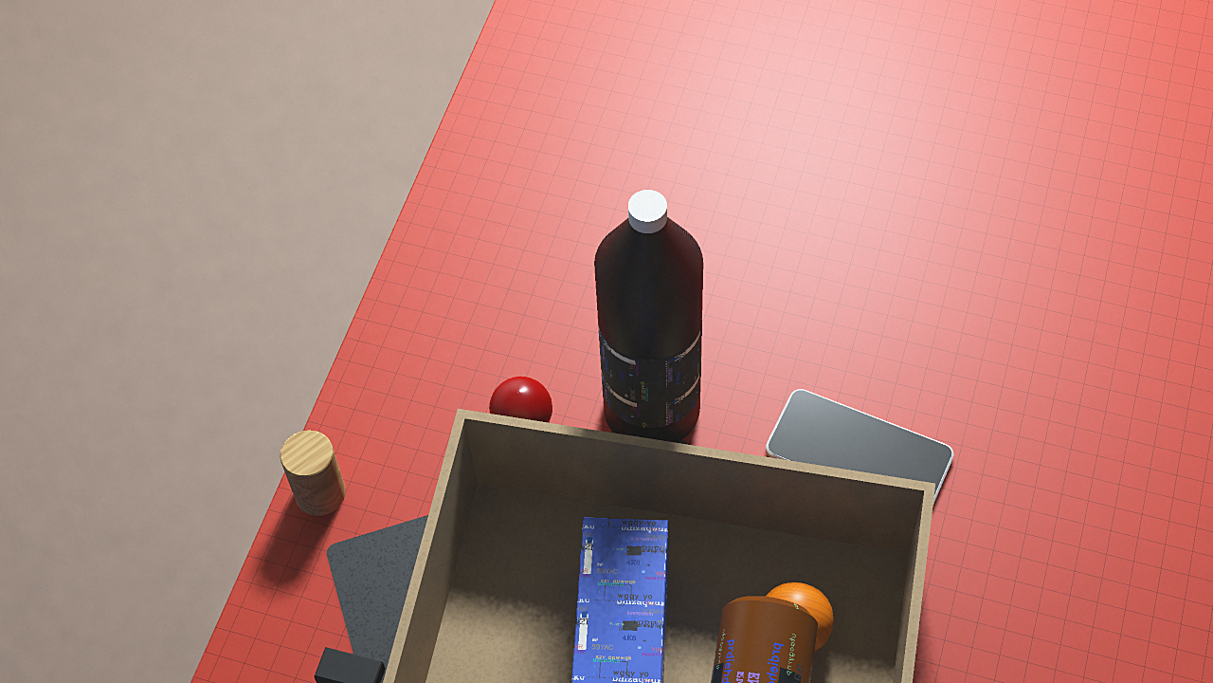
| depth at the spot at pixel (700, 584) | 5 feet |
| range the bottle at (650, 323) to the cylinder at (313, 472) | 1 foot |
| measured depth of the ball at (521, 399) | 5 feet |
| the bottle at (650, 323) z distance from camera | 5 feet |
